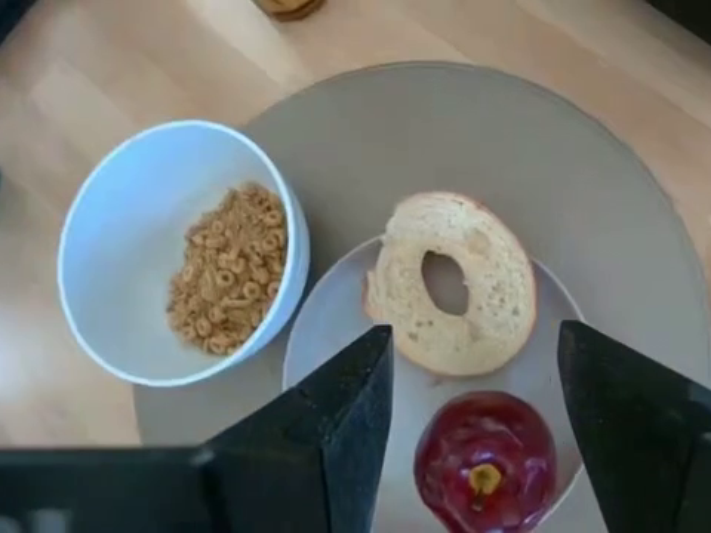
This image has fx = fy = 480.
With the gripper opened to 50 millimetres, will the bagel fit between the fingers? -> No
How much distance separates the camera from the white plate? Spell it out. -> Three hundred one millimetres
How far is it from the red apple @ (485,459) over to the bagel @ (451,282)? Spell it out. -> One hundred seven millimetres
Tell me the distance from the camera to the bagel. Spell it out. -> Two hundred eighty-one millimetres
